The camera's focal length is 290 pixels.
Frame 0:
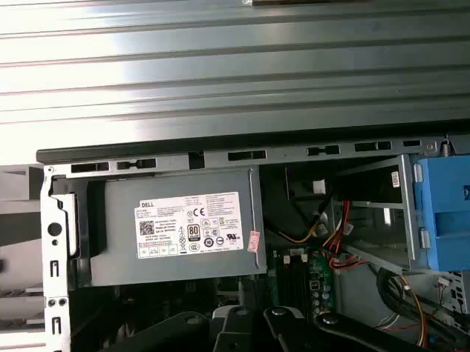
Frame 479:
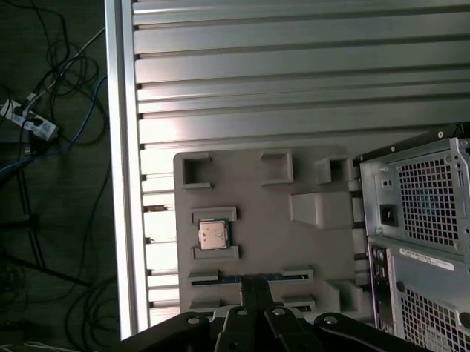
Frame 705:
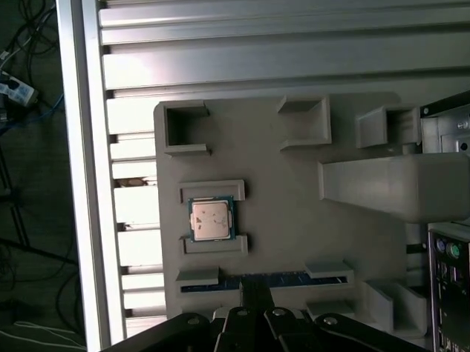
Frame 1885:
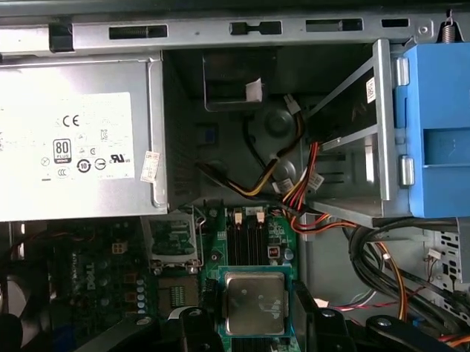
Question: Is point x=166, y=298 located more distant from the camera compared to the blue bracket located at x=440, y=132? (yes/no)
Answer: Yes

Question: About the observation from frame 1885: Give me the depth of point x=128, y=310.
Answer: It's 0.28 meters away.

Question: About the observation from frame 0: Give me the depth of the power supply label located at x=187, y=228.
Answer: Depth: 0.21 meters.

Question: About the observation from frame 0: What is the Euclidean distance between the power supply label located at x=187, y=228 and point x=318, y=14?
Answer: Looks like 0.35 meters.

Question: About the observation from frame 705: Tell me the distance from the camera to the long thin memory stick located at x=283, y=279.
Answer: Maybe 0.25 meters.

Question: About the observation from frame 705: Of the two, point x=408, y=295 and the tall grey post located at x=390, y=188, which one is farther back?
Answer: I'd go with point x=408, y=295.

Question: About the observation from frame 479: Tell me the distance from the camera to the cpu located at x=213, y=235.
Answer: I'd estimate 0.35 meters.

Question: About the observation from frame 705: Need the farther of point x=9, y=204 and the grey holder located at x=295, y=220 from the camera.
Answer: Point x=9, y=204 is further.

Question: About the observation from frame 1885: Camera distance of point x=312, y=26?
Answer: Looks like 0.14 meters.

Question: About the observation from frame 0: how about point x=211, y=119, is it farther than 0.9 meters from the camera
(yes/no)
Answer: No

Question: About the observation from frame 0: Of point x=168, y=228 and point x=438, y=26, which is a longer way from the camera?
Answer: Point x=438, y=26 is more distant.

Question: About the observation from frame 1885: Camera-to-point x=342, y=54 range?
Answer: Roughly 0.16 meters from the viewpoint.

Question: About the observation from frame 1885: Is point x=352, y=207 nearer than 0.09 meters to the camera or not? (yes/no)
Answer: No

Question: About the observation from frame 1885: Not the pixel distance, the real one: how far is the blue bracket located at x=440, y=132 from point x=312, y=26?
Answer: The distance is about 0.08 meters.

